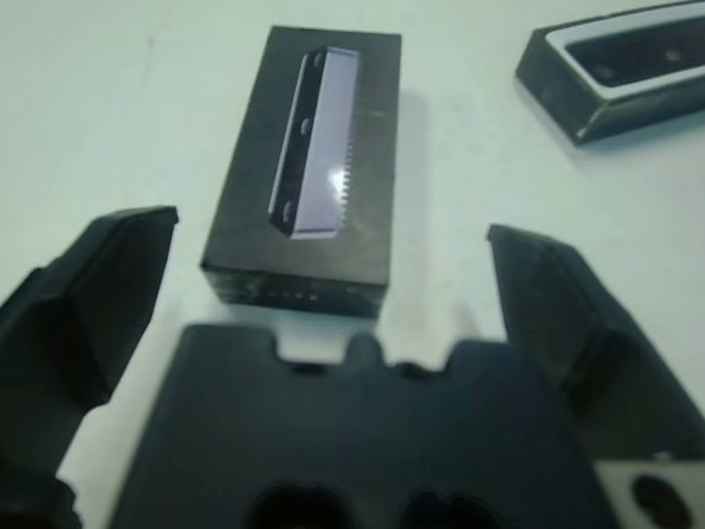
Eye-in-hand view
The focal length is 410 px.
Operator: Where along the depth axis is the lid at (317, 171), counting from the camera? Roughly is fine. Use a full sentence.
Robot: The range from the camera to the lid at (317, 171) is 13cm.
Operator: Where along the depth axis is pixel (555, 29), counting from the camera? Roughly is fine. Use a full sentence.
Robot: The range from the camera to pixel (555, 29) is 18cm.
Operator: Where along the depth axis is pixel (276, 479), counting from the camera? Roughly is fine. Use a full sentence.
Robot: The range from the camera to pixel (276, 479) is 4cm.
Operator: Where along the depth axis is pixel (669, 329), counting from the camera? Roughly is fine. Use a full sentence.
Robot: The range from the camera to pixel (669, 329) is 14cm.
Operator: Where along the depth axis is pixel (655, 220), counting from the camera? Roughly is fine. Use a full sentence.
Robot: The range from the camera to pixel (655, 220) is 16cm.
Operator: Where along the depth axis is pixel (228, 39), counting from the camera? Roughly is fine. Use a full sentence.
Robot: The range from the camera to pixel (228, 39) is 20cm.
